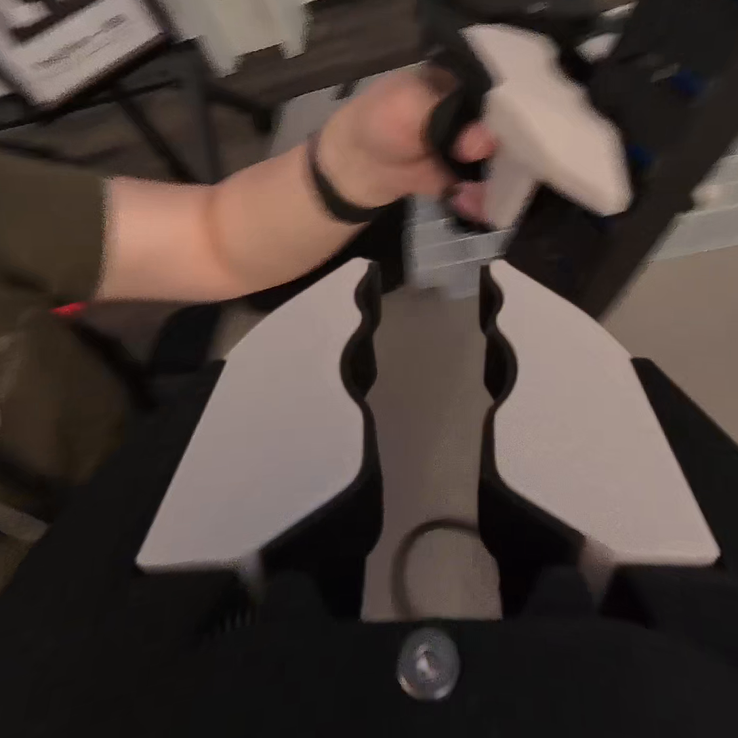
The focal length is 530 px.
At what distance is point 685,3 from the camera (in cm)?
11.7

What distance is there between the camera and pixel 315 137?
0.998 feet

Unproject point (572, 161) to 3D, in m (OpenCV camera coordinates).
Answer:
(0.061, -0.062, 0.142)

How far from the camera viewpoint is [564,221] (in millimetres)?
168

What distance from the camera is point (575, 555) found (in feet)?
0.217

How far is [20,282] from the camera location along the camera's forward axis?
40.6cm

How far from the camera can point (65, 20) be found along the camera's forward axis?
0.735m

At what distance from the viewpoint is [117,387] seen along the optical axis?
50.1 centimetres

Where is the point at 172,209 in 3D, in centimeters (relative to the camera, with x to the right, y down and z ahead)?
(-15.1, -13.2, 42.9)

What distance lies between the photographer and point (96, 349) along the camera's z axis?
522 millimetres

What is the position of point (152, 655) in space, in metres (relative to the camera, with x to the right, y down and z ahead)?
(-0.021, 0.028, 0.063)

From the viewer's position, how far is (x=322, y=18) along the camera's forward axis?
2450mm

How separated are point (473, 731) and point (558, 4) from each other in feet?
0.779
